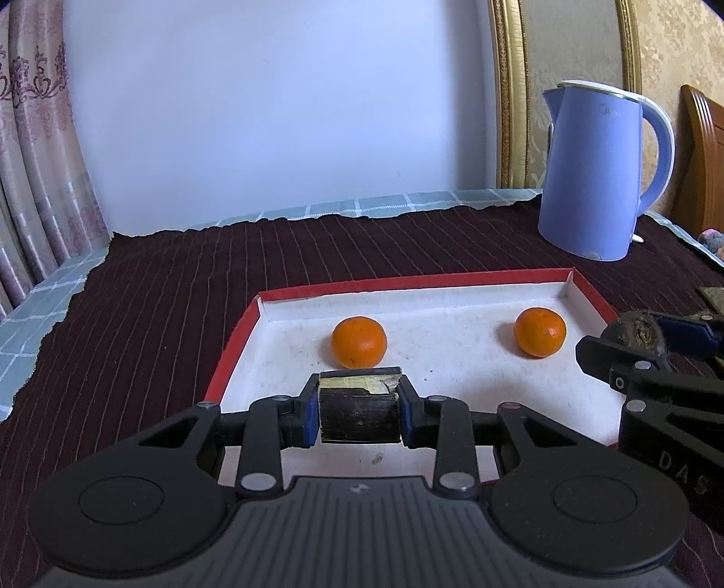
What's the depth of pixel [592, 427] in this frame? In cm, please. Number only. 18.6
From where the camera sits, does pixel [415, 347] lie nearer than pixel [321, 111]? yes
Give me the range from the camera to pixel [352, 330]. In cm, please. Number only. 25.1
